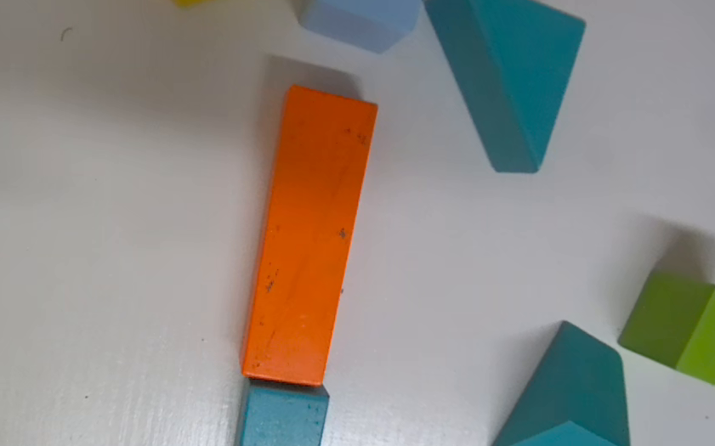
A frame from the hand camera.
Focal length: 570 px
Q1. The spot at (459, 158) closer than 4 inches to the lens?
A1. No

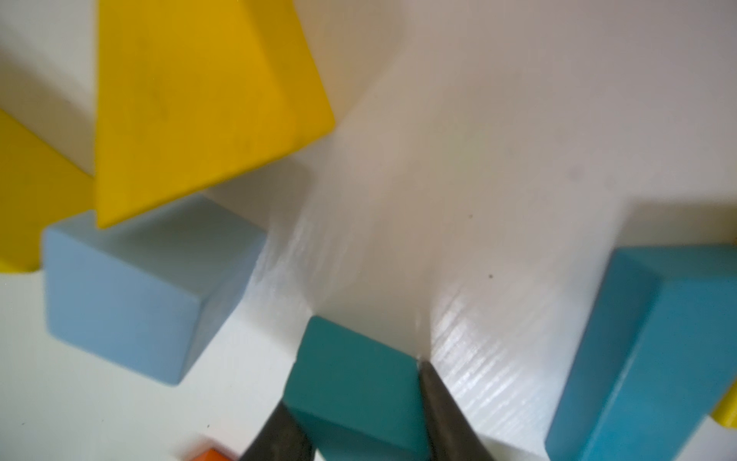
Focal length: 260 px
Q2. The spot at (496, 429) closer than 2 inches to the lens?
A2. No

